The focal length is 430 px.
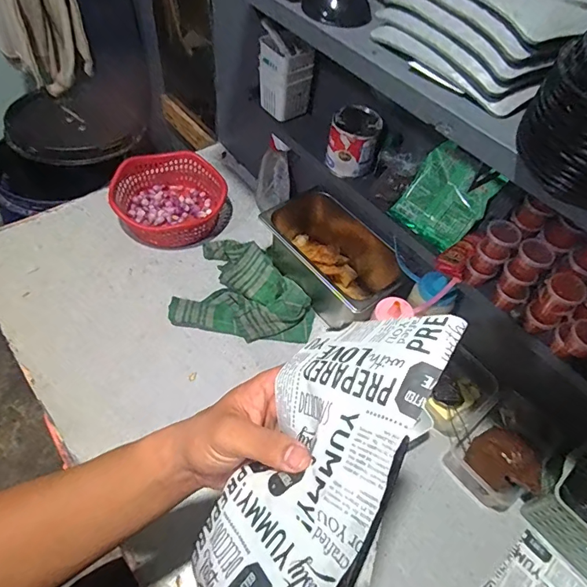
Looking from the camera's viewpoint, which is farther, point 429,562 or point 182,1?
point 182,1

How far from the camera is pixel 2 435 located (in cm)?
156.1

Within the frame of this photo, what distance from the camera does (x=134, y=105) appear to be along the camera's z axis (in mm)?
1321

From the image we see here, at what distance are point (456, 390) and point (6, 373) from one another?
64.51 inches

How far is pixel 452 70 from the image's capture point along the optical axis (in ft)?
1.15

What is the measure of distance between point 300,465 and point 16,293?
733 mm

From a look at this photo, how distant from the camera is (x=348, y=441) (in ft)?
0.85

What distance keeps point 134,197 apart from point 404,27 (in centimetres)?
72.3

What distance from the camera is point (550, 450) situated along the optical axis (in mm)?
663

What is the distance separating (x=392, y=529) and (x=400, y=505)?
38 millimetres

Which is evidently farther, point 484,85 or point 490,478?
point 490,478

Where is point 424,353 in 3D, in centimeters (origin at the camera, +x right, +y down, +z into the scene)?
(7.9, 3.6, 26.0)

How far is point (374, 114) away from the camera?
655 mm

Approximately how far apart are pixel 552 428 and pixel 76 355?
2.568ft

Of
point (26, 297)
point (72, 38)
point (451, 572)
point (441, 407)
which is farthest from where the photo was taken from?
point (72, 38)

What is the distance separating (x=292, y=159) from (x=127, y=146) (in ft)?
1.89

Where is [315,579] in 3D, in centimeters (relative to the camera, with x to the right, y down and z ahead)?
(1.1, 15.1, 22.9)

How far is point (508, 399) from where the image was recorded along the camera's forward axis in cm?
71.5

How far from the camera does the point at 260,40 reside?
0.69 m

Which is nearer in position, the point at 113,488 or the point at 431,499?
the point at 113,488

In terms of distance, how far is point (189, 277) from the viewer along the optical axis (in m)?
0.85

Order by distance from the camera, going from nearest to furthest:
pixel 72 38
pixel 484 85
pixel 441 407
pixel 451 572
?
pixel 484 85
pixel 451 572
pixel 441 407
pixel 72 38

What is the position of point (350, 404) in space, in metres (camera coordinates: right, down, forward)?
(0.036, 0.070, 0.274)
